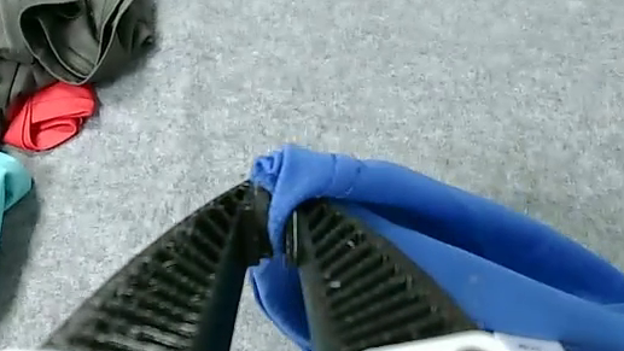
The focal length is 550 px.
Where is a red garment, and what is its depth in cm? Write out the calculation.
Location: (54, 113)
Edges: (35, 93), (64, 142)
Apparent span = √((64 − 35)² + (142 − 93)²) = 57 px
True span ≈ 4.6 cm
Distance from the camera = focal length × true span ÷ apparent span = 550 × 4.6 ÷ 57 = 44.4 cm
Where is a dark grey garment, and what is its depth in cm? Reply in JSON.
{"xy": [65, 18], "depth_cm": 45.0}
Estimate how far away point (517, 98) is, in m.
0.45
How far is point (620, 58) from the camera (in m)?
0.46
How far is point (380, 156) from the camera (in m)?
0.43
